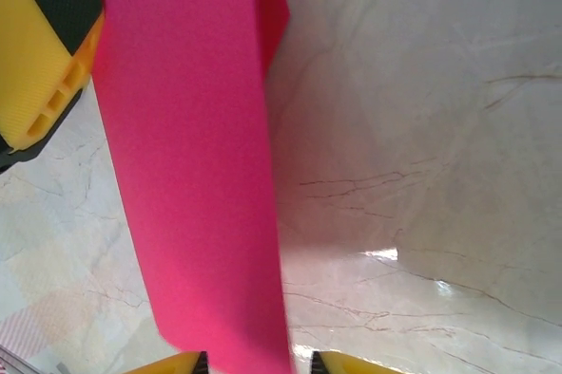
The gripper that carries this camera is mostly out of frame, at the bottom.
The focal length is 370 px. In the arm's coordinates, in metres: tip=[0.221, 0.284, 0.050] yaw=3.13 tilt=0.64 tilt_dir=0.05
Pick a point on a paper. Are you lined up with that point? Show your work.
Paper: at (180, 65)
Where the gripper would land, going straight down: (334, 286)
Offset right in the image: about -0.054 m
Offset up in the image: about 0.065 m
Image right, in the arm's axes = (cos(yaw), sin(yaw)) = (cos(3.13), sin(3.13)) = (-1.000, 0.012)
Image up, in the arm's axes = (-sin(yaw), cos(yaw)) = (-0.012, -1.000)
Move = offset right * image right + offset up * image up = -0.054 * (-1.000, 0.012) + 0.065 * (-0.012, -1.000) = (0.053, -0.066) m
Goal = tip + move = (0.221, 0.284) + (0.053, -0.066) = (0.274, 0.218) m
Length of the move = sqrt(0.053^2 + (-0.066)^2) = 0.085 m
Lined up (within 0.02 m)? 0.085 >= 0.02, so no
